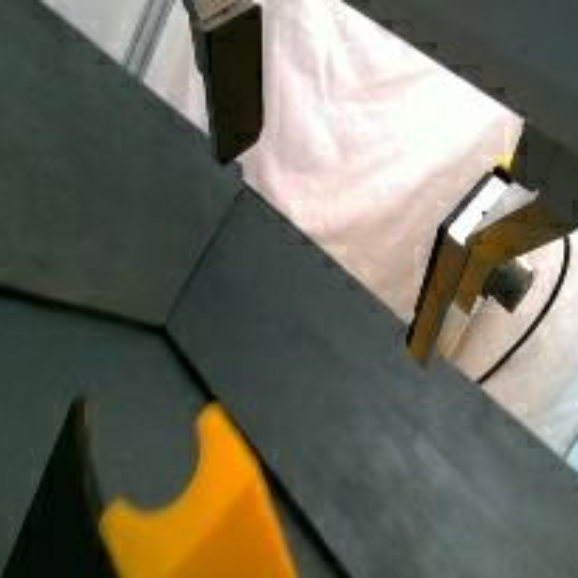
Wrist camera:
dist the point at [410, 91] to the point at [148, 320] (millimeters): 430
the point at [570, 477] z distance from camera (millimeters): 370
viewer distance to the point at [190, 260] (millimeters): 519
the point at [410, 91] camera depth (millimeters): 630
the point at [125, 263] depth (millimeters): 441
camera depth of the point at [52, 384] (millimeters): 301
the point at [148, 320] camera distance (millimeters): 455
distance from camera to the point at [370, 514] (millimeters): 352
